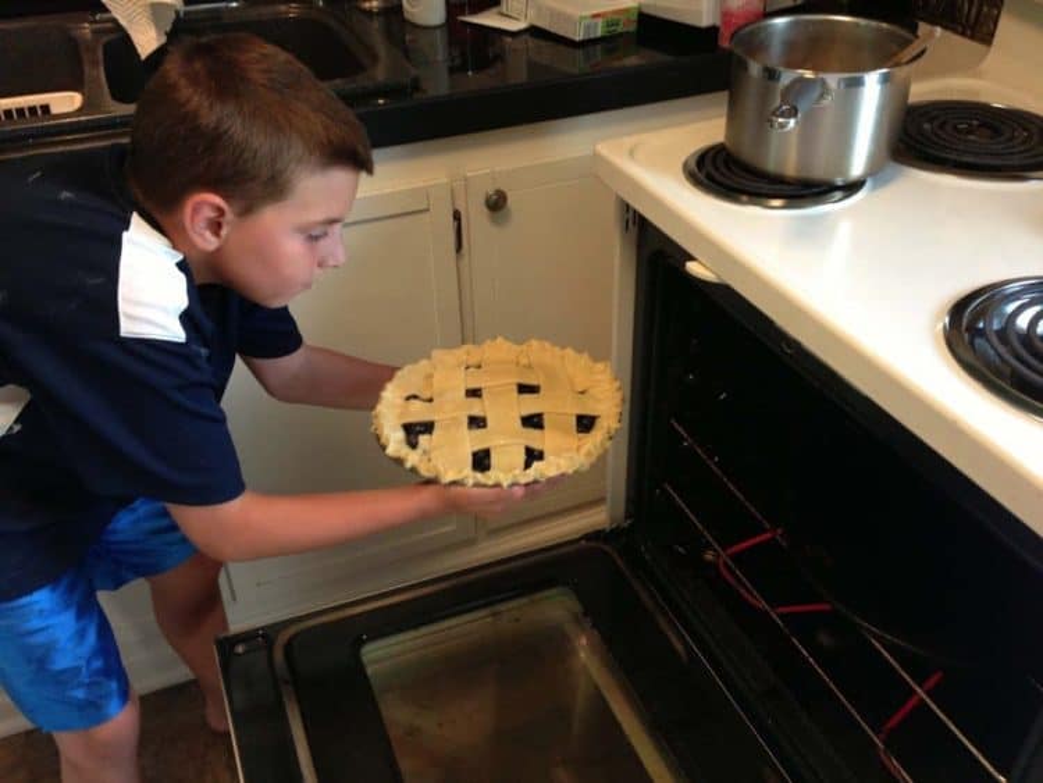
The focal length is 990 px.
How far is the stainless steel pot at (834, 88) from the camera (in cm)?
85.7
